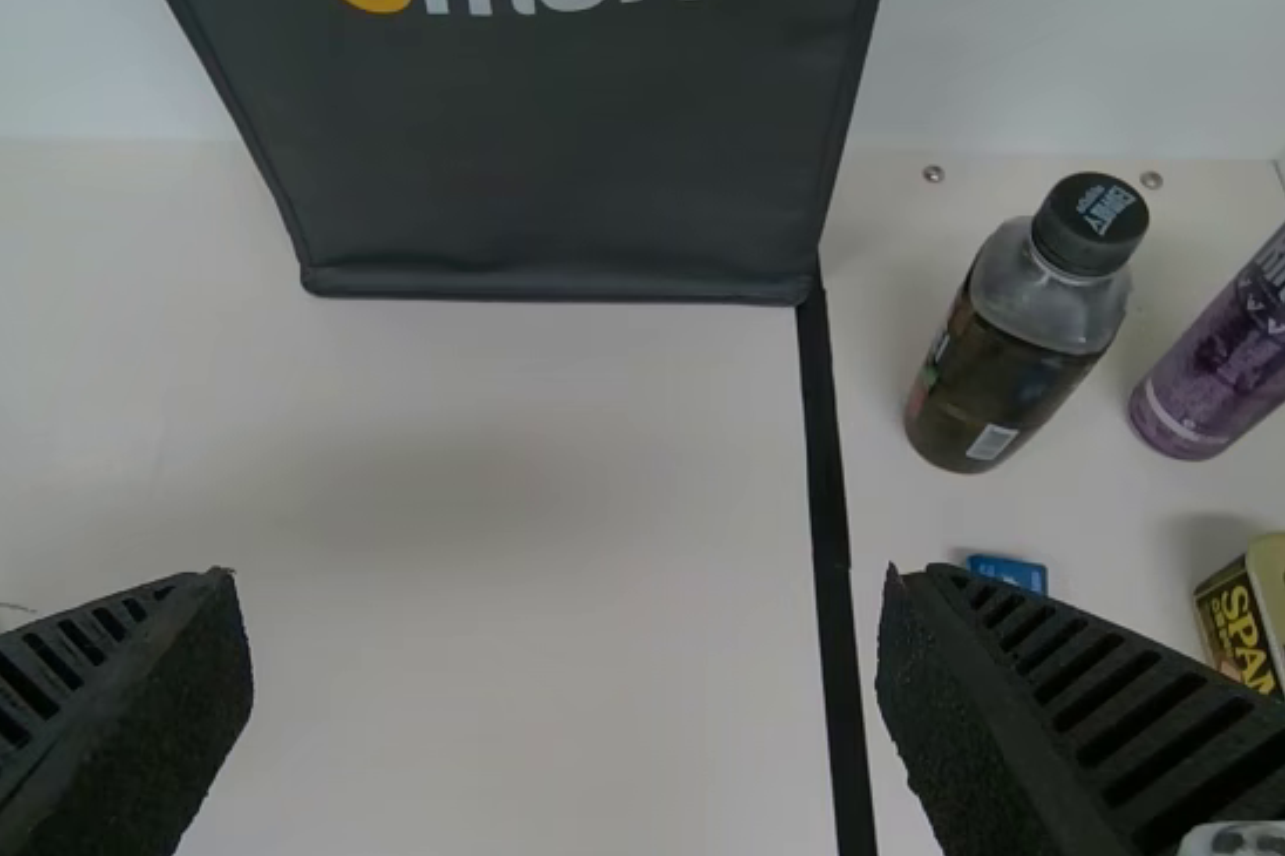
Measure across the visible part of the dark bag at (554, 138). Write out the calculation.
Physical span ≈ 29.0 cm
Endpoints: (245, 138), (842, 138)
Span in the image = 842 - 245 = 597 px
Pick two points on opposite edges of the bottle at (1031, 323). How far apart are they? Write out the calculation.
Physical span ≈ 6.6 cm
Endpoints: (960, 288), (1099, 357)
Span in the image = sqrt((1099 - 960)^2 + (357 - 288)^2) = 155 px
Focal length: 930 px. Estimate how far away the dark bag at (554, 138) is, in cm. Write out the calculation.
Depth = focal length * physical span / span in the image = 930 * 29.0 / 597 = 45.2 cm
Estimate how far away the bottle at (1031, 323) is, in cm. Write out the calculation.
Depth = focal length * physical span / span in the image = 930 * 6.6 / 155 = 39.6 cm
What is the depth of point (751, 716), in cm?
44.0
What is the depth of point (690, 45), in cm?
39.7
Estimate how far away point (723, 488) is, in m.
0.492
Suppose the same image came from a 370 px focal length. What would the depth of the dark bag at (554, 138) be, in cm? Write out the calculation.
Depth = focal length * physical span / span in the image = 370 * 29.0 / 597 = 18.0 cm
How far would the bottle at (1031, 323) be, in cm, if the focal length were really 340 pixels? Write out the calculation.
Depth = focal length * physical span / span in the image = 340 * 6.6 / 155 = 14.5 cm
